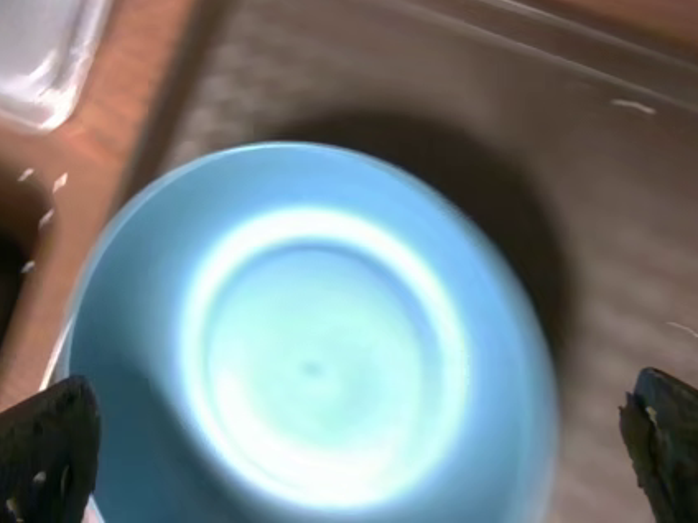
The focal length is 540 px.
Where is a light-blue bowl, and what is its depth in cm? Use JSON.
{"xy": [305, 347], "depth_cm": 25.7}
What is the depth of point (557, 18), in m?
0.230
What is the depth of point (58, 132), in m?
0.295
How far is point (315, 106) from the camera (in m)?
0.257
